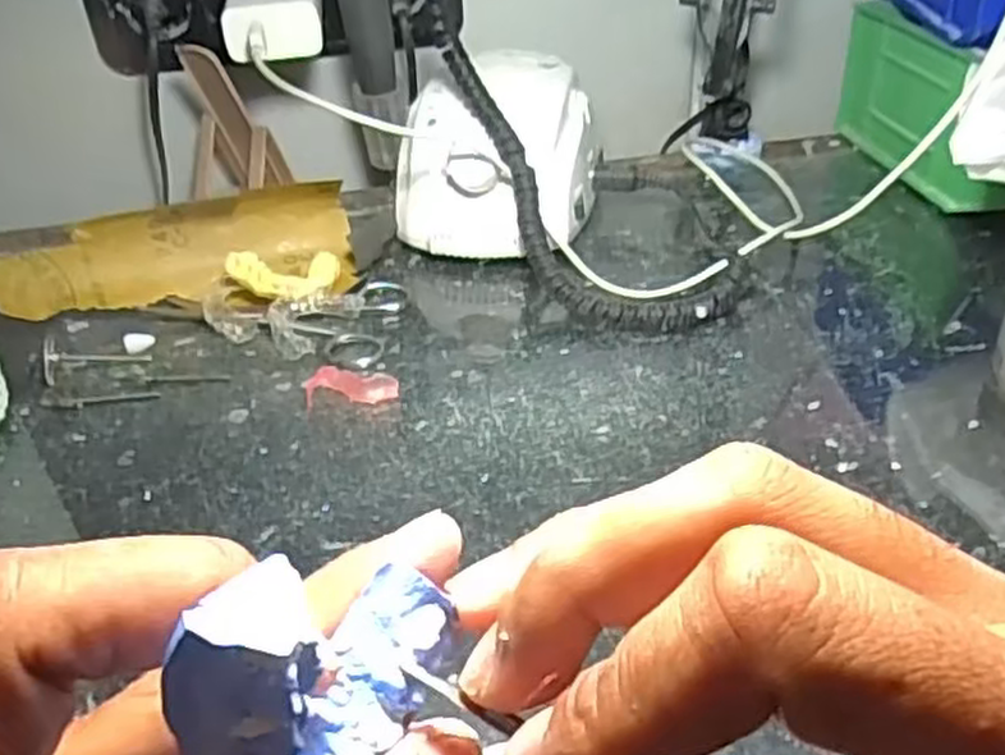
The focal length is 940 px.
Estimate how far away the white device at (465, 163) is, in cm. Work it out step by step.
Edges: (500, 49), (499, 259)
Real size ≈ 12.1 cm
Size in the image = sqrt((500 - 499)^2 + (259 - 49)^2) = 210 px
Depth = focal length * real size / size in the image = 940 * 12.1 / 210 = 54.2 cm
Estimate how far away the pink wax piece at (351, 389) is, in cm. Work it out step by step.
Edges: (302, 387), (399, 384)
Real size ≈ 4.4 cm
Size in the image = sqrt((399 - 302)^2 + (387 - 384)^2) = 97 px
Depth = focal length * real size / size in the image = 940 * 4.4 / 97 = 42.6 cm
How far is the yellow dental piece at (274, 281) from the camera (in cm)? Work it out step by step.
Edges: (224, 272), (341, 272)
Real size ≈ 6.1 cm
Size in the image = 341 - 224 = 117 px
Depth = focal length * real size / size in the image = 940 * 6.1 / 117 = 49.0 cm
